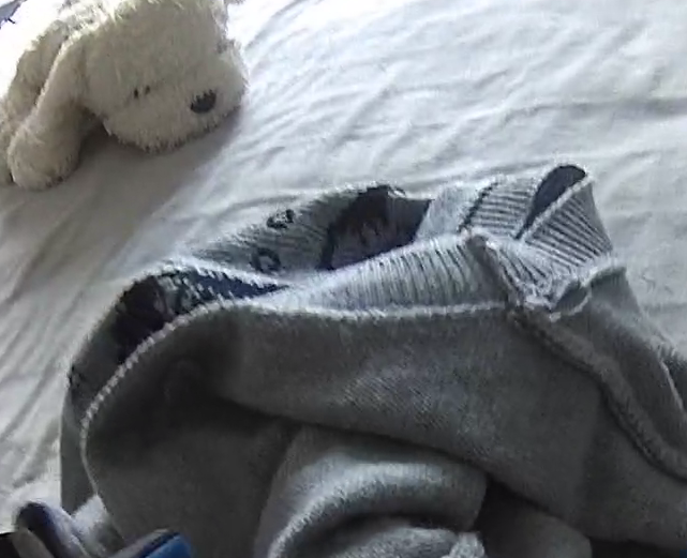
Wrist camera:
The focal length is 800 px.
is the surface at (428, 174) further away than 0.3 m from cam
yes
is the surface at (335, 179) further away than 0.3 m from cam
yes
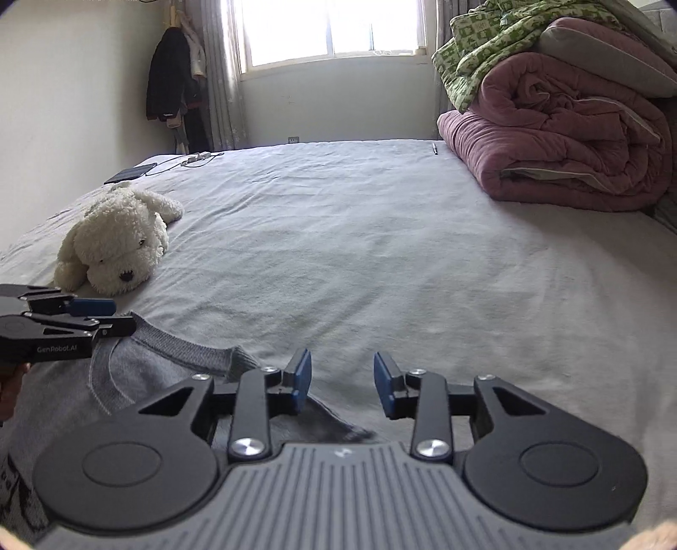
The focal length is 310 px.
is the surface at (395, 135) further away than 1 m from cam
yes
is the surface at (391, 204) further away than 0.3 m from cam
yes
